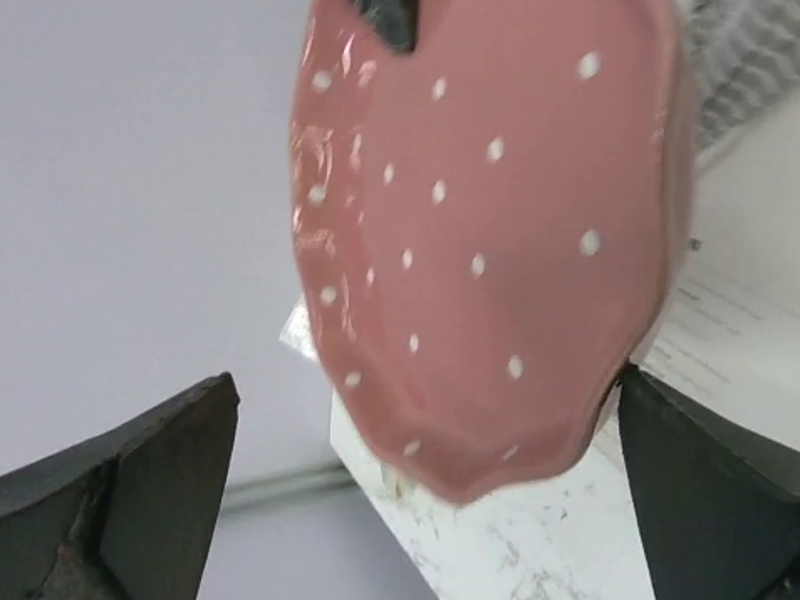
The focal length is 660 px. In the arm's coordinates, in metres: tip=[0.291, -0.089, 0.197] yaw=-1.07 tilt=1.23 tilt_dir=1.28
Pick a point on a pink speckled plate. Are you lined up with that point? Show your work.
Pink speckled plate: pixel (492, 180)
Where the gripper would land if it went straight down: (561, 366)
Offset right in the picture ~ -0.038 m
Offset up in the picture ~ 0.048 m
Picture right, in the arm's axes = (cos(yaw), sin(yaw)) = (cos(-1.07), sin(-1.07)) = (0.480, -0.877)
Picture up, in the arm's axes = (-sin(yaw), cos(yaw)) = (0.877, 0.480)
Move = offset right * picture right + offset up * picture up = -0.038 * (0.480, -0.877) + 0.048 * (0.877, 0.480) = (0.024, 0.056) m
Goal = tip + move = (0.291, -0.089) + (0.024, 0.056) = (0.315, -0.033) m
Distance to move = sqrt(0.024**2 + 0.056**2) = 0.061 m
Lined up (within 0.02 m)? 0.061 >= 0.02, so no
